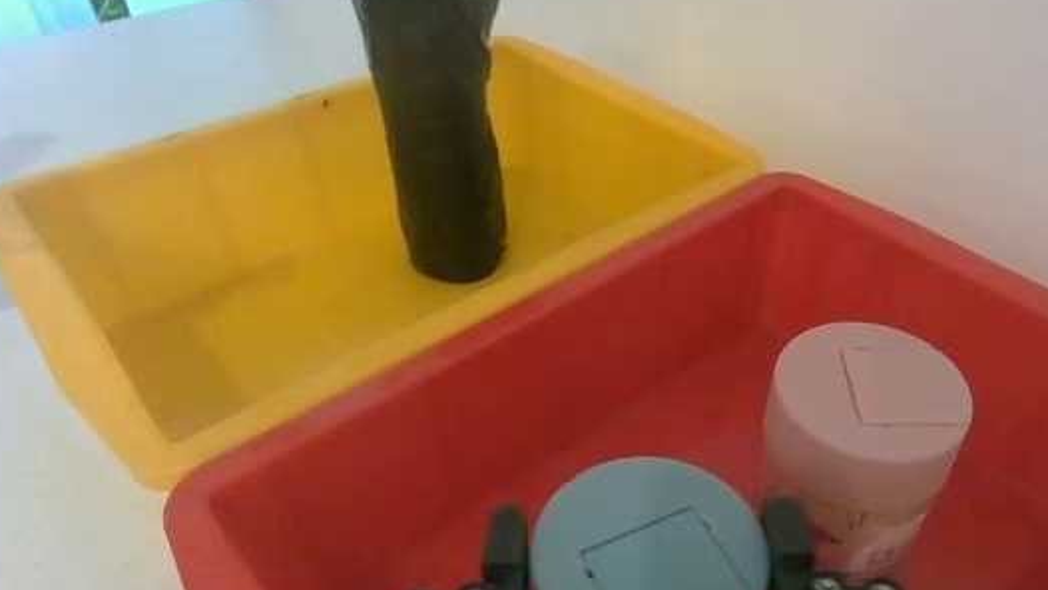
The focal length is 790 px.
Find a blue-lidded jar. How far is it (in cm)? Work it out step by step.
Position in the image: (648, 565)
Edge pixels: (530, 566), (768, 566)
Apparent size = 768 - 530 = 238 px
Actual size: about 4.9 cm
Distance = focal length * actual size / apparent size = 790 * 4.9 / 238 = 16.3 cm
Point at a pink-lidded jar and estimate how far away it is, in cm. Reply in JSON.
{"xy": [865, 405], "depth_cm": 19.2}
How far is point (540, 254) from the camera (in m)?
0.372
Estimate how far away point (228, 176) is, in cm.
33.4
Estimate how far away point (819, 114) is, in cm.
34.8
